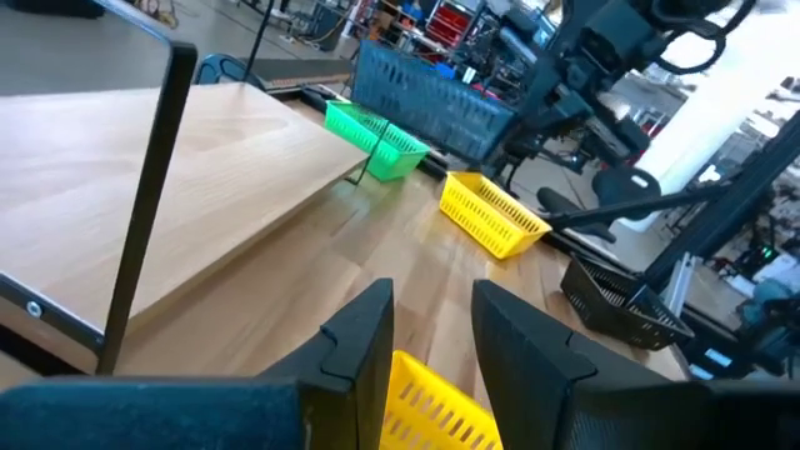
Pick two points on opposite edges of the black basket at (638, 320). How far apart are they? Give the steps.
Actual size ≈ 18.6 cm
Edges: (561, 280), (687, 338)
Size in pixels = √((687 − 561)² + (338 − 280)²) = 139 px
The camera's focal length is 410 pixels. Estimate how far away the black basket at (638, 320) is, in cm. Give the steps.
Depth = focal length × actual size / size in pixels = 410 × 18.6 / 139 = 54.9 cm
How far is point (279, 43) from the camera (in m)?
4.066
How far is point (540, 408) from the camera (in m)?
0.068
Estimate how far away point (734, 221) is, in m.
0.646
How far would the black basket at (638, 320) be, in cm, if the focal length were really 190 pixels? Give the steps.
Depth = focal length × actual size / size in pixels = 190 × 18.6 / 139 = 25.4 cm
